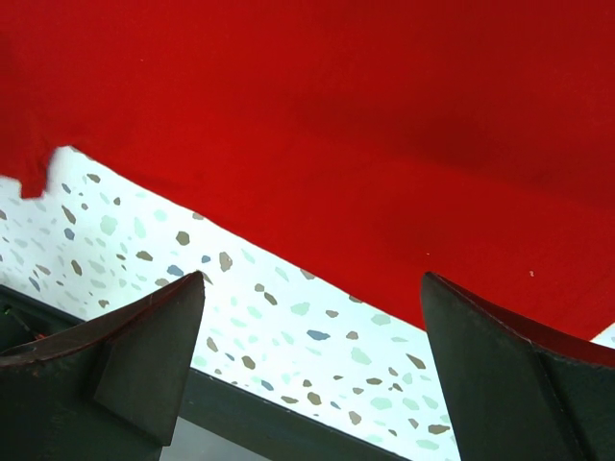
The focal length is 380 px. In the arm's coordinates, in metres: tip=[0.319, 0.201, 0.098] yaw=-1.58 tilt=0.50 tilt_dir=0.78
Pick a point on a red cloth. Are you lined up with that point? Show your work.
Red cloth: at (382, 143)
Where the gripper would land: (367, 195)
Gap right in the picture ≈ 0.007 m
Gap up in the picture ≈ 0.032 m
Picture right, in the arm's axes = (cos(yaw), sin(yaw)) = (cos(-1.58), sin(-1.58)) = (-0.009, -1.000)
Picture up, in the arm's axes = (-sin(yaw), cos(yaw)) = (1.000, -0.009)
Move = gap right × picture right + gap up × picture up = 0.007 × (-0.009, -1.000) + 0.032 × (1.000, -0.009) = (0.032, -0.007) m
Target = tip + move = (0.319, 0.201) + (0.032, -0.007) = (0.351, 0.194) m
Length of the move = √(0.032² + (-0.007)²) = 0.033 m
Lined up (within 0.02 m)? 0.033 ≥ 0.02, so no
